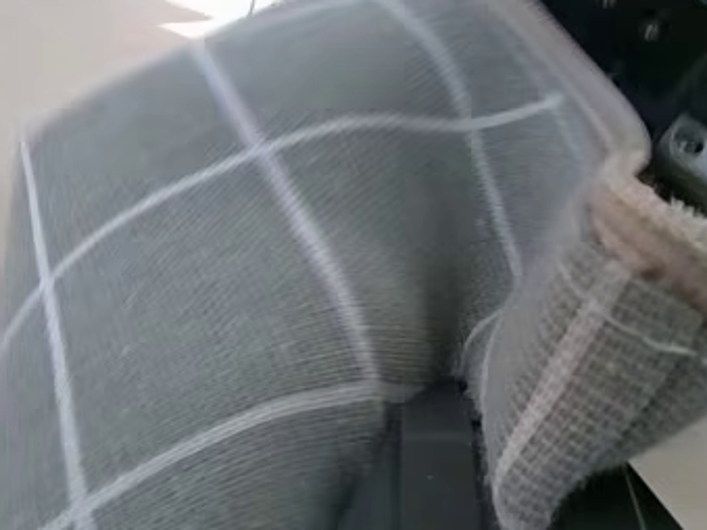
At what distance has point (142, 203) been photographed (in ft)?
0.38

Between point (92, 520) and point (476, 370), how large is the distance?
4.2 cm

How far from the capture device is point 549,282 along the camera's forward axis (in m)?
0.07

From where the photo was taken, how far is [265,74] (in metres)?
0.12

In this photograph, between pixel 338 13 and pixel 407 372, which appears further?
pixel 338 13

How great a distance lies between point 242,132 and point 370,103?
18mm

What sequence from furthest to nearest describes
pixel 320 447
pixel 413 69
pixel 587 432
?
pixel 413 69 → pixel 320 447 → pixel 587 432

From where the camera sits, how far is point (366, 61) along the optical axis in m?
0.12

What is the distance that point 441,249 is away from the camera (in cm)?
10.2

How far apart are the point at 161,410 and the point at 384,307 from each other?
0.03m

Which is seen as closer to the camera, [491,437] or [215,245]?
[491,437]

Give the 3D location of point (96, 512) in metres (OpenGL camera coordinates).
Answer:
(-0.026, -0.025, -0.082)

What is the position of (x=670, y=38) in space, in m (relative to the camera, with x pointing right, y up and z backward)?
(0.059, 0.042, -0.153)

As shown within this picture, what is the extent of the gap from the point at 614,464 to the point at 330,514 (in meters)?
0.03

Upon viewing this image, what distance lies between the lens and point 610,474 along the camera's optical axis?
2.66 inches

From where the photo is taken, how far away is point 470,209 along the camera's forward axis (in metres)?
0.10

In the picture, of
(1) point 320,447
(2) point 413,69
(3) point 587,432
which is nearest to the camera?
(3) point 587,432

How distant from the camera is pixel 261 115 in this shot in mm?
118

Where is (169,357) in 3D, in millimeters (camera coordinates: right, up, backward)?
(-21, -11, -95)

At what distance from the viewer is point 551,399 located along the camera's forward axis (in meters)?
0.06

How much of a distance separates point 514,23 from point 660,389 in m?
0.07

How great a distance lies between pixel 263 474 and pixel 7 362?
0.05 m

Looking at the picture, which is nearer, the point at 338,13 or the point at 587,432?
the point at 587,432
